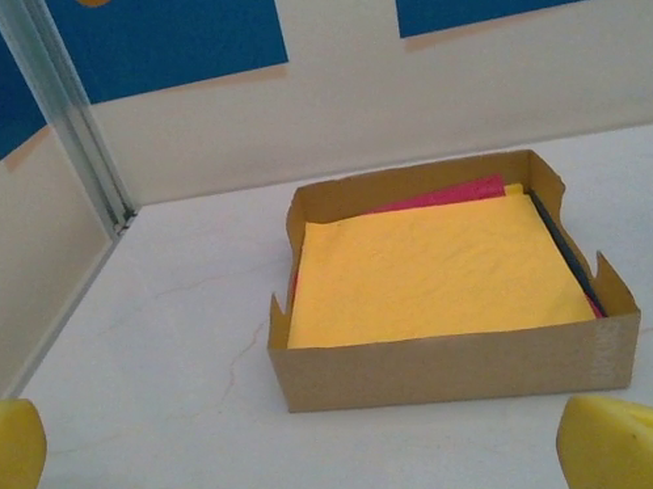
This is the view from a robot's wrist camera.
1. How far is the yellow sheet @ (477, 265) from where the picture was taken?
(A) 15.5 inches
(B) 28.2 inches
A
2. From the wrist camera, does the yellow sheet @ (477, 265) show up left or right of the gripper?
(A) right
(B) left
A
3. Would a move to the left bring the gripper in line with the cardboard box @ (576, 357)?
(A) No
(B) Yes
A
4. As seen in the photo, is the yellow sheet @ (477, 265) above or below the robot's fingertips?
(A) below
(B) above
B
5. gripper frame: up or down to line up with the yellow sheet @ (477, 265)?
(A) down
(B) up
A
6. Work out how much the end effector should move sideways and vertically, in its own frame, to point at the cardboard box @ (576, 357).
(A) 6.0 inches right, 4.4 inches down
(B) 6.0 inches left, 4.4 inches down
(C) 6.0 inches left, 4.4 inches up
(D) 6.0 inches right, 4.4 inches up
A
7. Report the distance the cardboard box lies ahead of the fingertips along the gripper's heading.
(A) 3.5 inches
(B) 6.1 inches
B
